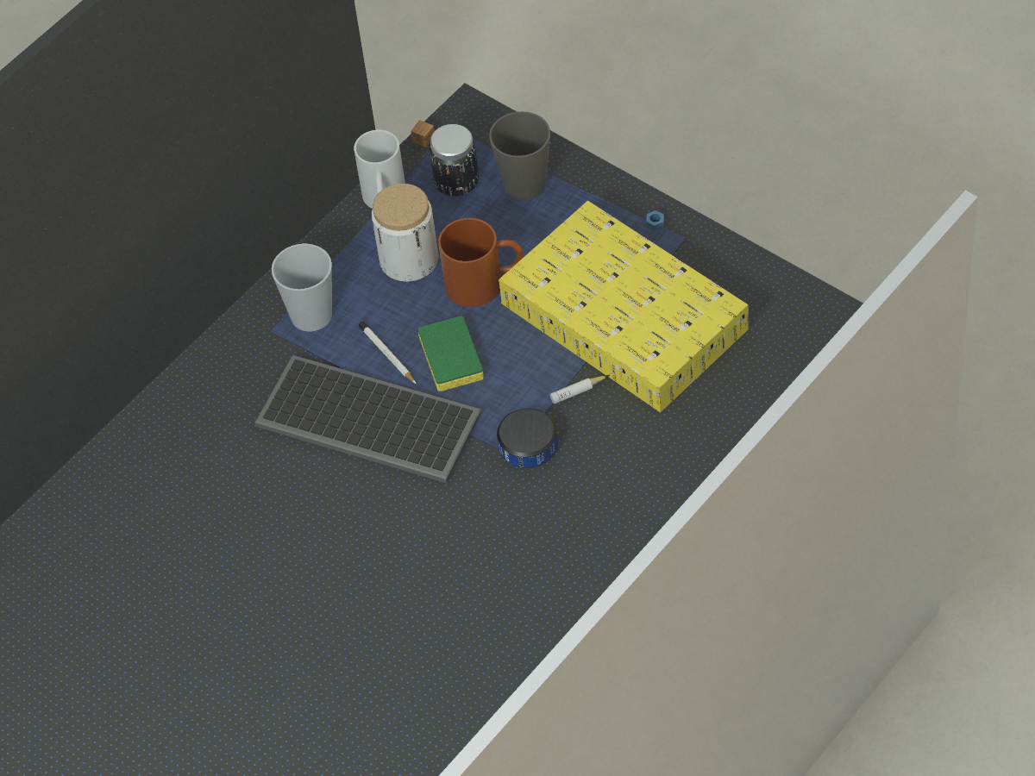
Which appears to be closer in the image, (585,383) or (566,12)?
(585,383)

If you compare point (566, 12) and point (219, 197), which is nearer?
point (219, 197)

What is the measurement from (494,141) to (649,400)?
495mm

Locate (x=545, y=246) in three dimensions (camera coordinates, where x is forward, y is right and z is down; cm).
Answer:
(415.2, 4.1, -20.9)

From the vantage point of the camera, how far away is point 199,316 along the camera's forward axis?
4.607 m

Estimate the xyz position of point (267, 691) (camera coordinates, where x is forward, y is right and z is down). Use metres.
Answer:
(3.801, -0.337, 0.411)

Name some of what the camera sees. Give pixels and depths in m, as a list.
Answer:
- pencil [385, 351]: 4.119 m
- cup [305, 284]: 4.174 m

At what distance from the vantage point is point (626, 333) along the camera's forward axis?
159.24 inches

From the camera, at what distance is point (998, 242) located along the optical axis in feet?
16.666

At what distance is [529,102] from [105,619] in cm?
181.0

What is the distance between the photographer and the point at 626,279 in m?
4.103

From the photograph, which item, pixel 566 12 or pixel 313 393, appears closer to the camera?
pixel 313 393

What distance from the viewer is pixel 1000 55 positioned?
5.351 metres

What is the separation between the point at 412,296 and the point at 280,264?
8.21 inches

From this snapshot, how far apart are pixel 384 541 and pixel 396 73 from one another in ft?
5.611

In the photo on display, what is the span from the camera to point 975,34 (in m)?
5.387

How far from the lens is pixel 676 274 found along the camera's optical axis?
410.3 cm

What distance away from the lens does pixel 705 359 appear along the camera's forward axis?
13.286 feet
